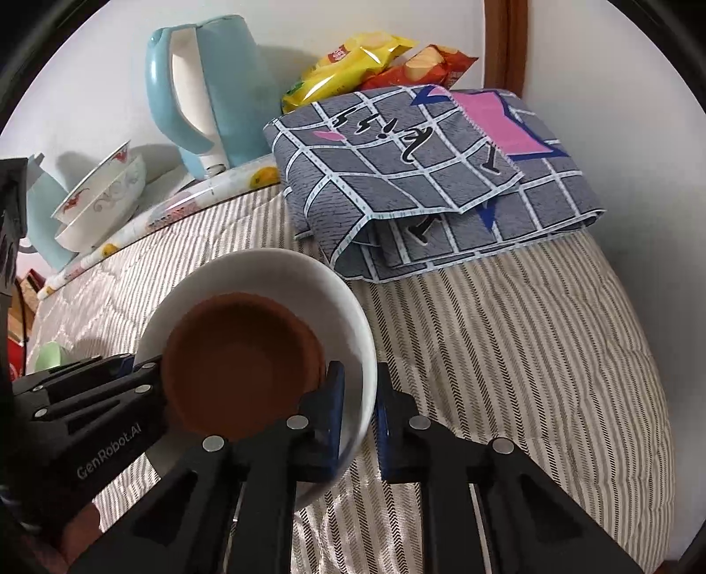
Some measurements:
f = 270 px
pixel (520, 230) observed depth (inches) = 7.1
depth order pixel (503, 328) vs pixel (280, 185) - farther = pixel (280, 185)
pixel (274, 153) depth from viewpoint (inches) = 7.6
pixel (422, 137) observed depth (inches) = 7.5
